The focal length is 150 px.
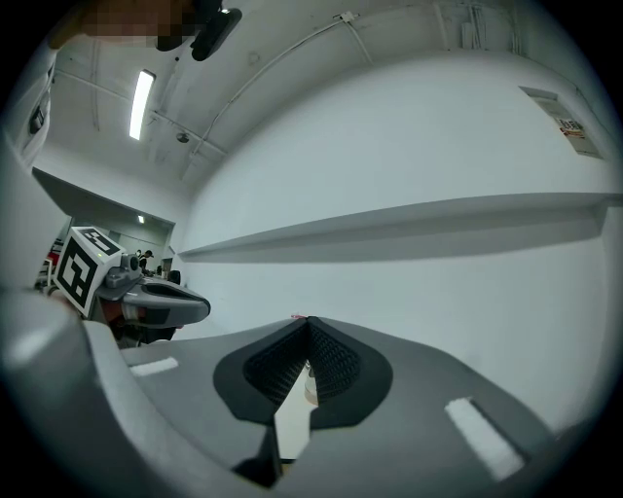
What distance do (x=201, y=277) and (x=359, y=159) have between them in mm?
2234

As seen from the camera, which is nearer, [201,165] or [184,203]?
[201,165]

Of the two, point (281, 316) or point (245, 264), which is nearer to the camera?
point (281, 316)

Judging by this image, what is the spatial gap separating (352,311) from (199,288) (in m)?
2.132

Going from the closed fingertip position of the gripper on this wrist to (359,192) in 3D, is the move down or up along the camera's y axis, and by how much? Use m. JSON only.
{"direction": "up", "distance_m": 0.256}

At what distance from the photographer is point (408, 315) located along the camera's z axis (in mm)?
463

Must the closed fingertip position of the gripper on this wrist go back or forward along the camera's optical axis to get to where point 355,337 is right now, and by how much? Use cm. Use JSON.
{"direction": "back", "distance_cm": 3.1}

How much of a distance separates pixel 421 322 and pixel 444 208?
1.374 ft

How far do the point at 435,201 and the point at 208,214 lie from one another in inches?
83.87

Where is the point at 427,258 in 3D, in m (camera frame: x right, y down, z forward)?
(0.449, 0.052, 0.472)

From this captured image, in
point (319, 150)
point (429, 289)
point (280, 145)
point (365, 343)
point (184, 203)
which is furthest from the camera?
point (184, 203)

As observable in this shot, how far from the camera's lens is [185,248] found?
7.030 feet

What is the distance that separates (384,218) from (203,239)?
1.821 m

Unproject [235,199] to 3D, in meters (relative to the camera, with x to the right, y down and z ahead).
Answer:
(-0.684, -0.409, 1.216)

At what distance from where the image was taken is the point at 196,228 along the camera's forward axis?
1.919 m

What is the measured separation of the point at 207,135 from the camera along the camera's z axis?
1.683 meters

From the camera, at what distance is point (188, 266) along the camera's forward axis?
7.721 feet

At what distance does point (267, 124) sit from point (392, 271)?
77.01 inches

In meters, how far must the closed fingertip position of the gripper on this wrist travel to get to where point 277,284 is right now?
0.819

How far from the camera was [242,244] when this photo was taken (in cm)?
117.0

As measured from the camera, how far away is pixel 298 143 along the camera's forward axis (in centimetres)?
87.8

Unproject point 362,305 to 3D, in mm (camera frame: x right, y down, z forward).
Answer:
(221, 260, 575)

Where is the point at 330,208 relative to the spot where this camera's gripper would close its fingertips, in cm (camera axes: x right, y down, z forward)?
(9.0, -20.2, 48.3)

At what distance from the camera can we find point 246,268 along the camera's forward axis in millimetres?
1108

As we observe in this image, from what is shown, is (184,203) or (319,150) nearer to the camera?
(319,150)

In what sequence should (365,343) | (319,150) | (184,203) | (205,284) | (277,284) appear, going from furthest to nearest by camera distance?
(184,203) → (205,284) → (277,284) → (319,150) → (365,343)

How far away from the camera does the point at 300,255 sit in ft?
2.729
